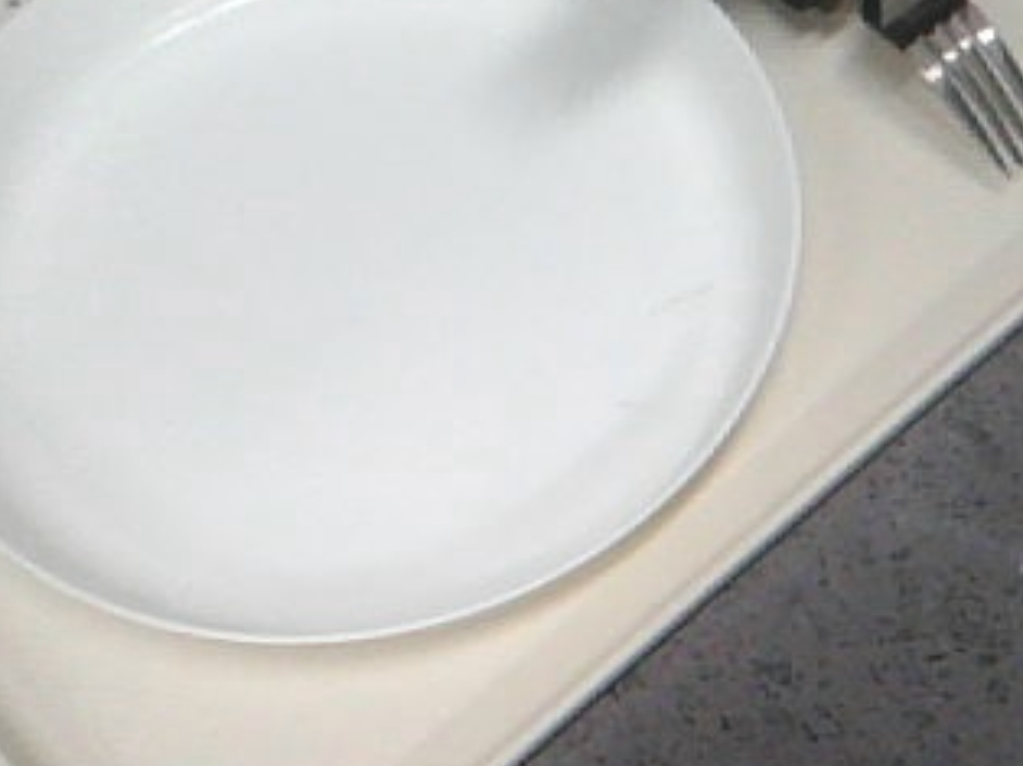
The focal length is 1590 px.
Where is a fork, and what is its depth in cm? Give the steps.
Position in the image: (917, 11)
Opposite edges: (922, 81), (996, 28)
Apparent span = sqrt((996 - 922)**2 + (81 - 28)**2) = 91 px
True span ~ 2.0 cm
Depth = focal length * true span / apparent span = 1590 * 2.0 / 91 = 34.9 cm
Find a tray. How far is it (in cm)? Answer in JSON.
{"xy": [158, 754], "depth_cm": 29.6}
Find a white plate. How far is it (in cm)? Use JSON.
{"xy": [340, 265], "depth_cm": 33.7}
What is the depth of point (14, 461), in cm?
31.6
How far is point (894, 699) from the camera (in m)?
0.296
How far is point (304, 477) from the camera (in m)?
0.316
